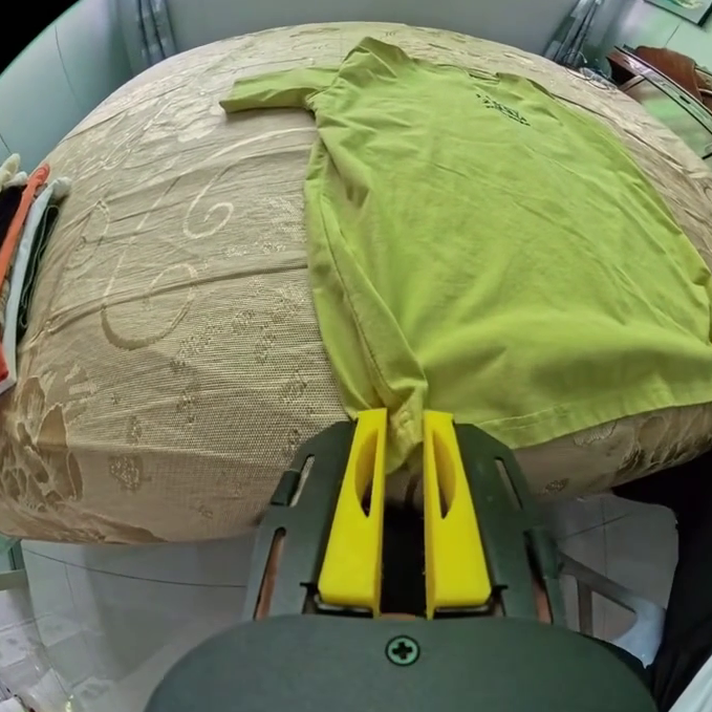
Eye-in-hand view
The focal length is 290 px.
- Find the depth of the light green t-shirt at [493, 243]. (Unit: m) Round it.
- about 0.31 m
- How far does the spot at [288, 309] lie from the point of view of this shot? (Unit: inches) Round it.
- about 10 in
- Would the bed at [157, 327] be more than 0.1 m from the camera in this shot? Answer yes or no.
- yes
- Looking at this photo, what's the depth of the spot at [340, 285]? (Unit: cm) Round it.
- about 26 cm
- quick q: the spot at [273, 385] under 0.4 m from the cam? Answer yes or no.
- yes
